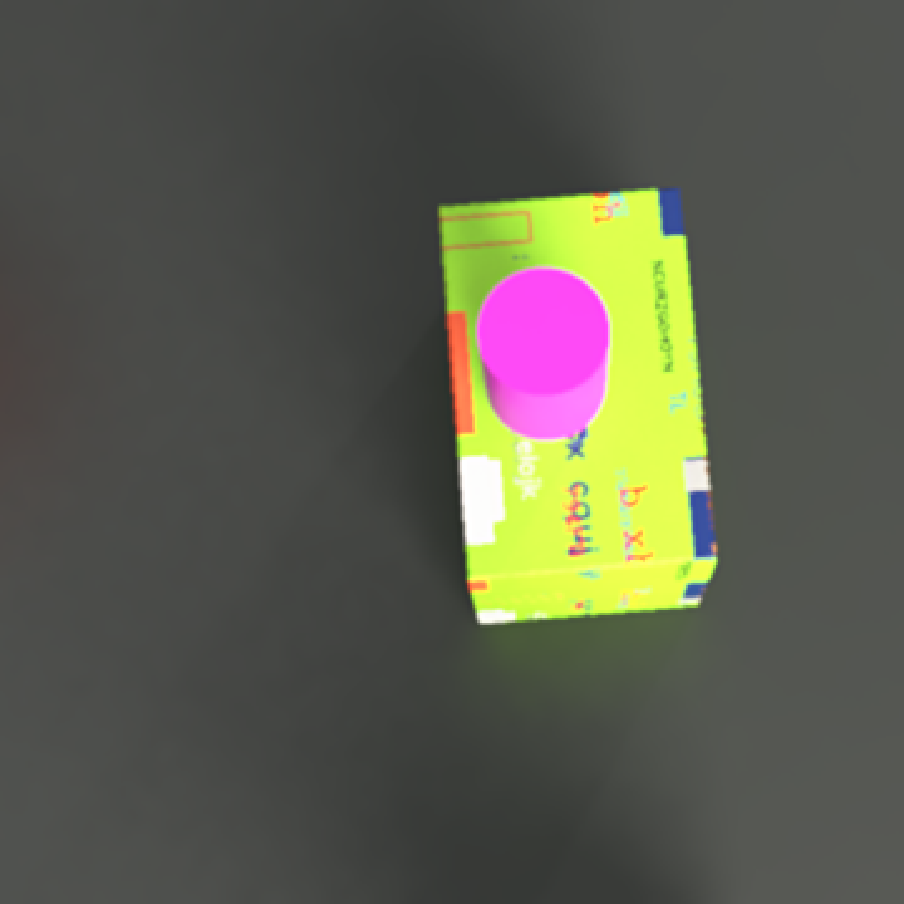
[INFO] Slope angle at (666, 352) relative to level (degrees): 0°
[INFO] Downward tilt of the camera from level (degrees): 78°
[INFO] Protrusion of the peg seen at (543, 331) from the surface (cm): 3.8cm
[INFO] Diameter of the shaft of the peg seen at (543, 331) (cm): 2.4cm
